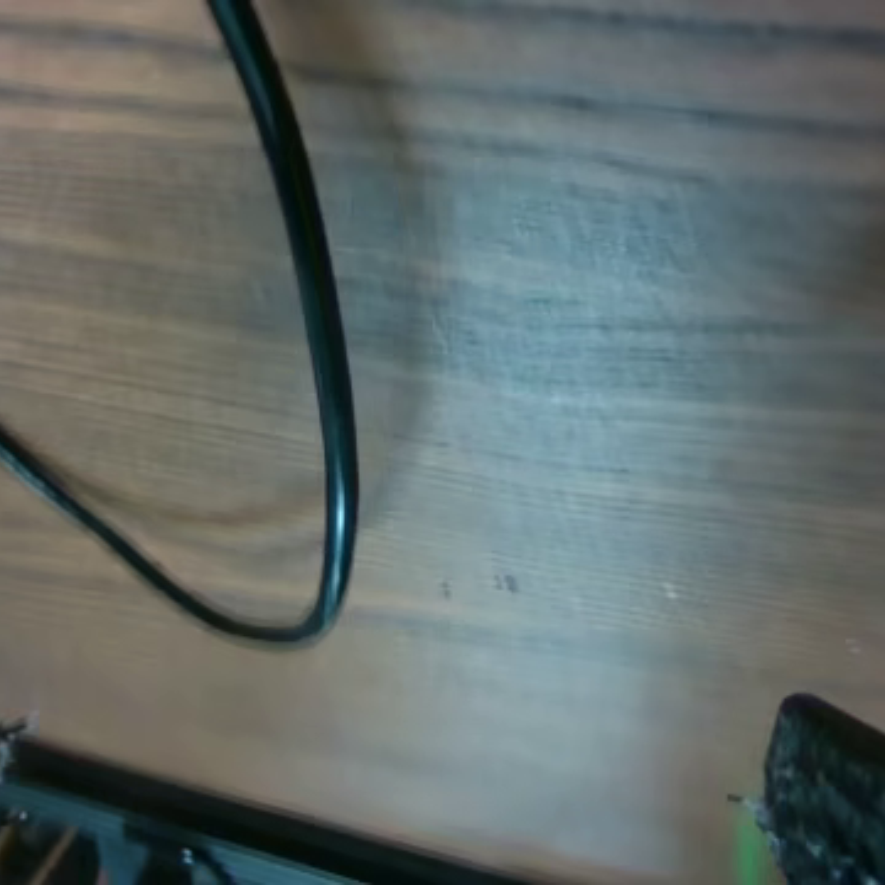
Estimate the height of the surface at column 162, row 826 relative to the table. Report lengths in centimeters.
2.1

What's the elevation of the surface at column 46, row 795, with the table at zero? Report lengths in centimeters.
2.1

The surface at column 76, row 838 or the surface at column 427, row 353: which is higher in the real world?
surface at column 76, row 838

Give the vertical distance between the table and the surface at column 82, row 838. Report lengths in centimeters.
2.9

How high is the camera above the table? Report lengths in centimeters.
10.1

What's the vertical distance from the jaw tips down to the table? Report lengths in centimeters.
6.5

